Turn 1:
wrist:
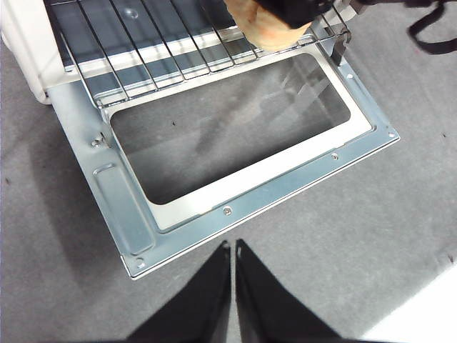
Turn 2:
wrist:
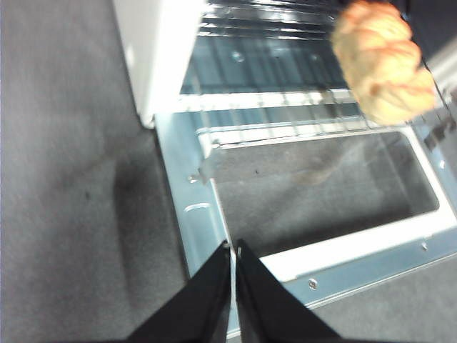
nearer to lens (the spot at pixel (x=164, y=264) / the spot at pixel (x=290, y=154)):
spot at pixel (x=164, y=264)
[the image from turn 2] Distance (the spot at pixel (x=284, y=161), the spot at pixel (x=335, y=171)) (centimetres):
6
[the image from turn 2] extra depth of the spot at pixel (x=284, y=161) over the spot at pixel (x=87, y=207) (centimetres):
8
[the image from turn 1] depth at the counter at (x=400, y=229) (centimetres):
35
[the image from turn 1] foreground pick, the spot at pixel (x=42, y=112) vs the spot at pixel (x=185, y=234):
spot at pixel (x=185, y=234)
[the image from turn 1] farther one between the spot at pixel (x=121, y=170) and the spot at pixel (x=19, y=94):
spot at pixel (x=19, y=94)
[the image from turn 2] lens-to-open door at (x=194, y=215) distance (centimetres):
23
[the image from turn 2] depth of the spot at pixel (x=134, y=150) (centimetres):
27
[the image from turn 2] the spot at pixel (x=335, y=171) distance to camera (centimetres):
34
